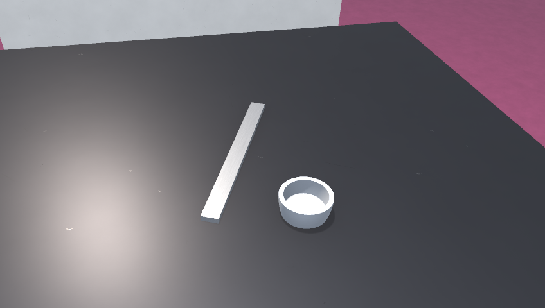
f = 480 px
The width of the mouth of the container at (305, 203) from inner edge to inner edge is 1.5 in.
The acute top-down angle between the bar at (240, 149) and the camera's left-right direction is 79 deg.
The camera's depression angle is 38 deg.
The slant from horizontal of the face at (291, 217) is 83 deg.
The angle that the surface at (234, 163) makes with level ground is 0 deg.
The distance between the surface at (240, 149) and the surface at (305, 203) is 3.6 in.
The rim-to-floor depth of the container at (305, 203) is 0.6 in.
